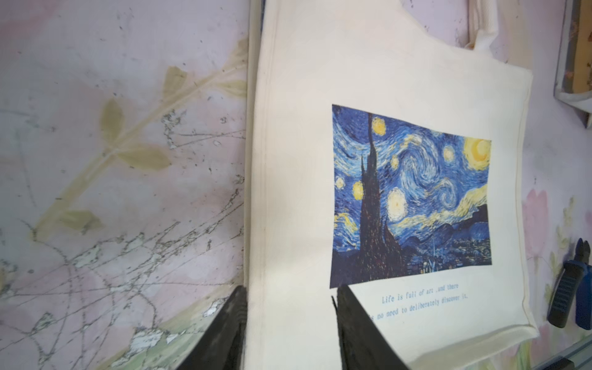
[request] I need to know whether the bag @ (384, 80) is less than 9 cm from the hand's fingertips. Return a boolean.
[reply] false
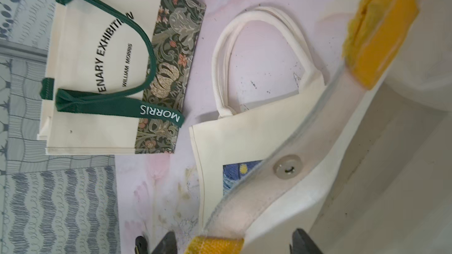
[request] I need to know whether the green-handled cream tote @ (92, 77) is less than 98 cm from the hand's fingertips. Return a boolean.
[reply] true
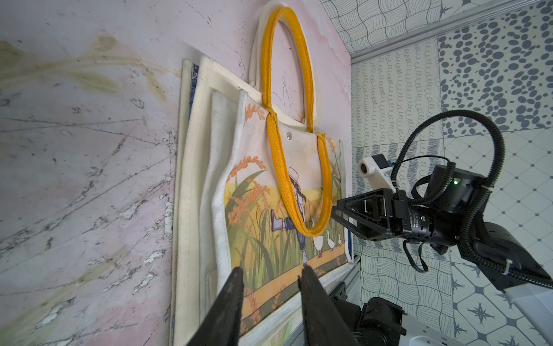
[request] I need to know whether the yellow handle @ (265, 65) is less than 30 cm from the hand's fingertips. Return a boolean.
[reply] true
